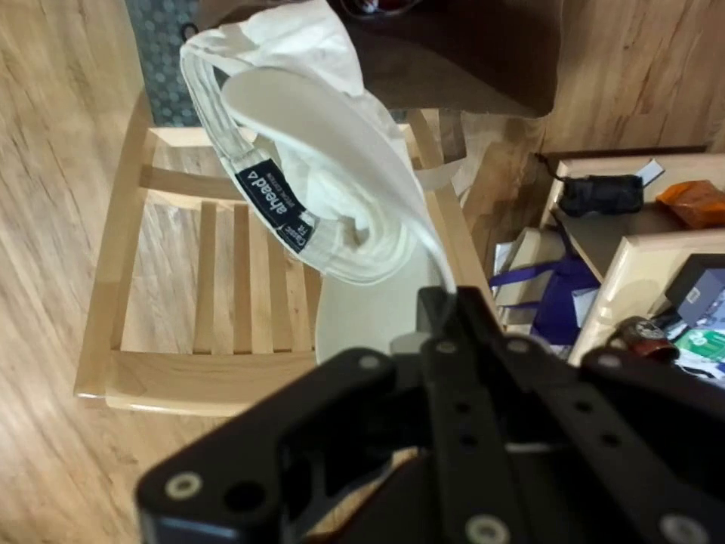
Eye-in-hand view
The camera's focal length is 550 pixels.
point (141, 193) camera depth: 29.9 in
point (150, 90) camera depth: 30.9 in
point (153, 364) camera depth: 23.6 in
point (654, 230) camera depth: 55.5 in
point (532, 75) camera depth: 18.7 in
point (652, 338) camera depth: 49.3 in
